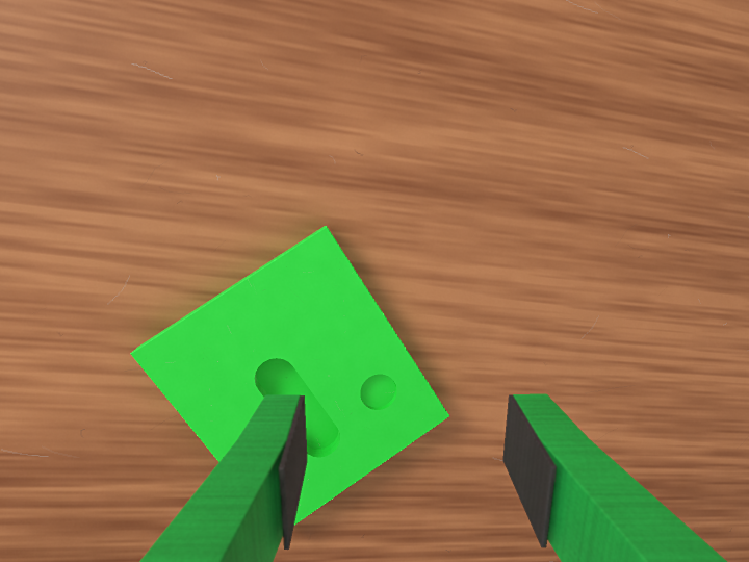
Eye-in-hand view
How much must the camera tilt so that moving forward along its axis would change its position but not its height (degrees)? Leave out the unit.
77
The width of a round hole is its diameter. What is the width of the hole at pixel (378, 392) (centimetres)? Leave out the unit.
2.1
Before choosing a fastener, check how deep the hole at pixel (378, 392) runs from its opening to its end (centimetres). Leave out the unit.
0.4
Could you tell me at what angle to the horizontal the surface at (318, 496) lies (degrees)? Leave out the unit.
0
